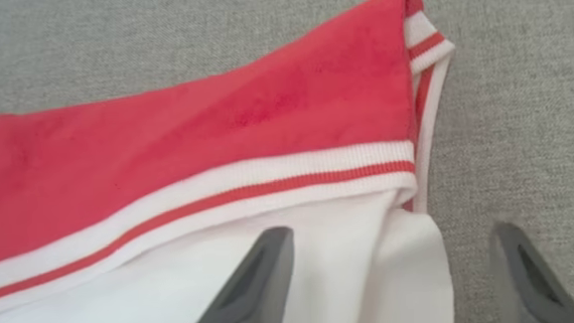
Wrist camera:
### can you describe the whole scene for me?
a piece of red fabric with a striped ribbed edge is lying on a grey woven-looking surface, with white fabric next to it. two dark gripper fingers poke in from the bottom of the view.

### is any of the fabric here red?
yes, a big part of it

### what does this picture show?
it shows red and white cloth with striped trim spread on a grey textured surface, seen from just above a gripper.

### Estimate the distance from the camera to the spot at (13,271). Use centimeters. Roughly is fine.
approximately 16 cm

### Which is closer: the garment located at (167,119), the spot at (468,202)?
the spot at (468,202)

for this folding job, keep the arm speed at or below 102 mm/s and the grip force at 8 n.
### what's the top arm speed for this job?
102 mm/s

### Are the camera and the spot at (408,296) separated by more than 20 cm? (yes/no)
no

